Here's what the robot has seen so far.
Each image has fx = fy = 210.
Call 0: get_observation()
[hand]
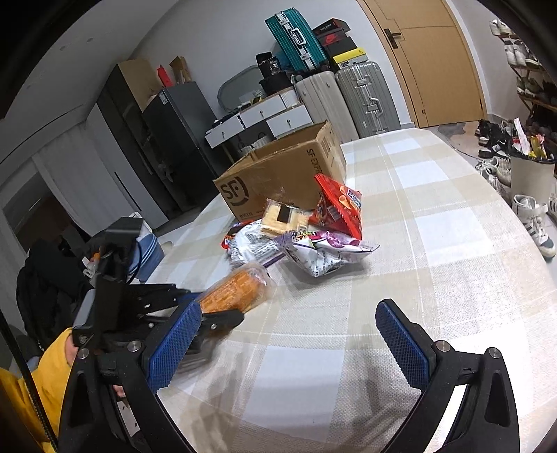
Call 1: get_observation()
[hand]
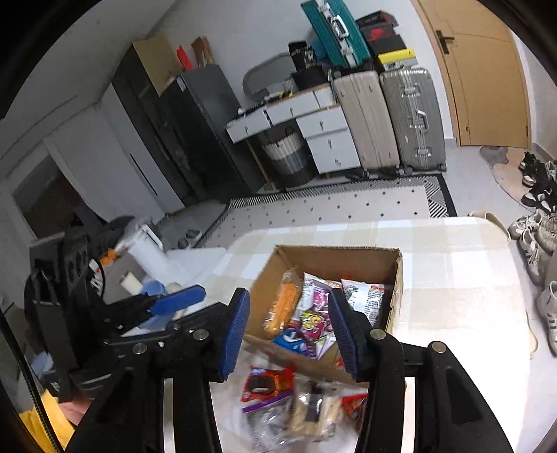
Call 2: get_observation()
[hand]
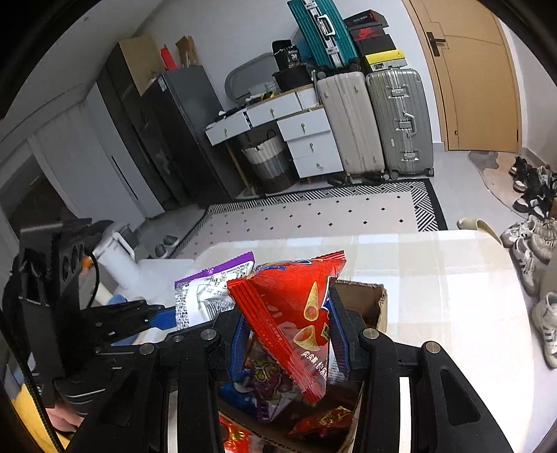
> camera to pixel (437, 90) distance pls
1.07 metres
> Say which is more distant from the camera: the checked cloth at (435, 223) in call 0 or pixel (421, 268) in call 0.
The checked cloth at (435, 223) in call 0
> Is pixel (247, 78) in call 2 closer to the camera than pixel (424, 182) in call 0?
No
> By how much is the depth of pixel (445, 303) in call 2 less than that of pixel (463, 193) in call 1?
0.81 metres
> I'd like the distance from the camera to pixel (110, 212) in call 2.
2.35 metres
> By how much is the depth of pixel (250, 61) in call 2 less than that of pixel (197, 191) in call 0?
0.94 metres
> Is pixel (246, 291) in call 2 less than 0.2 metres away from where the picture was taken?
Yes
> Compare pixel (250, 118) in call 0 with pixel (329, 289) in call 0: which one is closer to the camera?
Pixel (329, 289) in call 0
